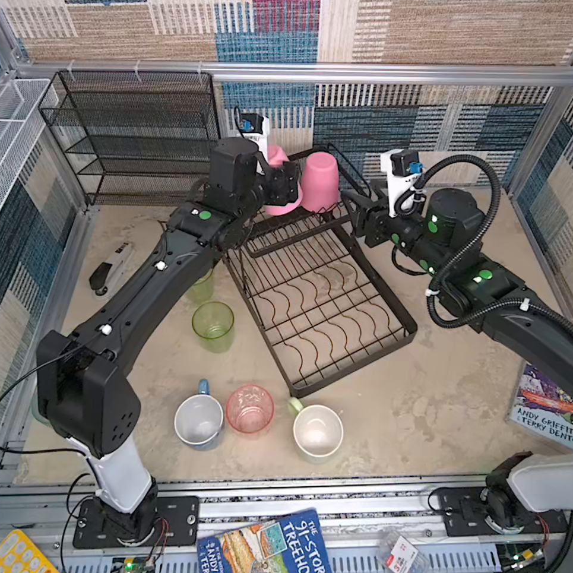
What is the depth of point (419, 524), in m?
0.751
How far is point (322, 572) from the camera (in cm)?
68.1
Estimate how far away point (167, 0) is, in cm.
86.2
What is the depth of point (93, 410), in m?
0.453
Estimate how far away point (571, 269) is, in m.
1.036
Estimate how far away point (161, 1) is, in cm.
86.7
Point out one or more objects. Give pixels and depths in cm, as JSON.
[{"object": "91-storey treehouse book", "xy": [287, 547], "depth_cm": 70.3}, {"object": "white blue-handled mug", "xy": [198, 418], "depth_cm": 82.9}, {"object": "small clear plastic box", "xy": [399, 555], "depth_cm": 70.0}, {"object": "pink translucent glass cup", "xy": [250, 408], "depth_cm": 86.2}, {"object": "black mesh shelf unit", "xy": [86, 110], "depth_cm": 104.9}]
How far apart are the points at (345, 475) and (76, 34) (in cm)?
100.1
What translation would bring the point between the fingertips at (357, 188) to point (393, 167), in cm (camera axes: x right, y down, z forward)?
3.1, -1.8, -11.4
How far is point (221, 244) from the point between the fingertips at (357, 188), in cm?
27.1
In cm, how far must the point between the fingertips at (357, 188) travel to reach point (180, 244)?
32.4
